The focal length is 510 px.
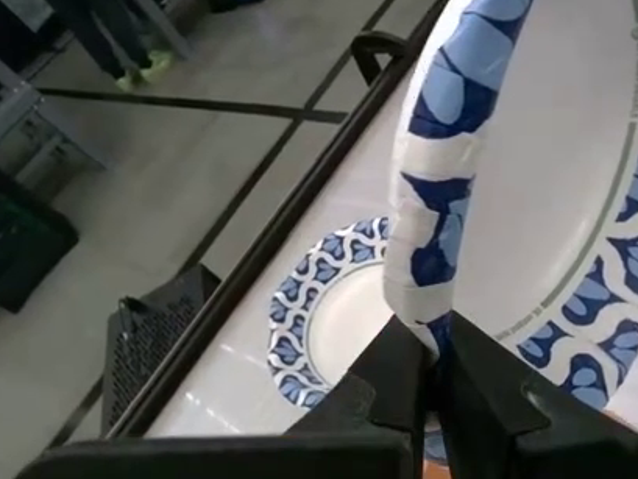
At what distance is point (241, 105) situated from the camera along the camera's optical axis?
251.0 cm

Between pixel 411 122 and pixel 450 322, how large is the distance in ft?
0.130

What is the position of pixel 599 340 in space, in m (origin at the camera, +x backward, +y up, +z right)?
(-0.151, -0.033, 0.090)

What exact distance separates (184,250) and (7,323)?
0.917 meters

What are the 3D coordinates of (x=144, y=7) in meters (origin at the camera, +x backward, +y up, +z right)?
(-3.029, 1.324, -0.983)

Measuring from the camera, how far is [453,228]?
78 millimetres

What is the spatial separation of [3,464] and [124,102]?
214.9 centimetres

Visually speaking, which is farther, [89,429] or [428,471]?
[89,429]

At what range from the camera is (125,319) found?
3.679 feet

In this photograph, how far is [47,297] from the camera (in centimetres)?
227.6

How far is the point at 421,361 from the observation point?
0.078 meters

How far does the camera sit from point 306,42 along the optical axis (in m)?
2.599

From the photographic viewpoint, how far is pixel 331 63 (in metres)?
2.360

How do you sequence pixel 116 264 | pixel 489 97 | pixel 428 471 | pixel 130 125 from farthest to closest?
1. pixel 130 125
2. pixel 116 264
3. pixel 428 471
4. pixel 489 97

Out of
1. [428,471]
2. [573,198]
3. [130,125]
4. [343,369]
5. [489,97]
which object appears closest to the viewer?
[489,97]

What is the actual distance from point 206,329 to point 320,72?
1997 mm

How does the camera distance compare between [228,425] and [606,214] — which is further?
[228,425]

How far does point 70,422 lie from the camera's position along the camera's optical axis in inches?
68.91

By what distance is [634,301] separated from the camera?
0.153m

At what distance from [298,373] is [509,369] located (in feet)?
1.317

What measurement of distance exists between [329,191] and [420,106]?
54.9 centimetres

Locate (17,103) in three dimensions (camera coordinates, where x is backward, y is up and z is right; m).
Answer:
(-2.308, 0.574, -1.263)

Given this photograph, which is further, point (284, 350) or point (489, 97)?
point (284, 350)
